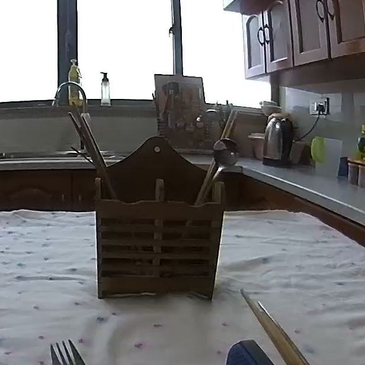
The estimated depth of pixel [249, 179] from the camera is 57.8in.
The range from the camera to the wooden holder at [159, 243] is 17.2in.
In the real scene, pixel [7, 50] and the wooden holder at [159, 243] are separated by 80.0in, point to point.
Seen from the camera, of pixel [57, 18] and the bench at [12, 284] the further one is pixel [57, 18].
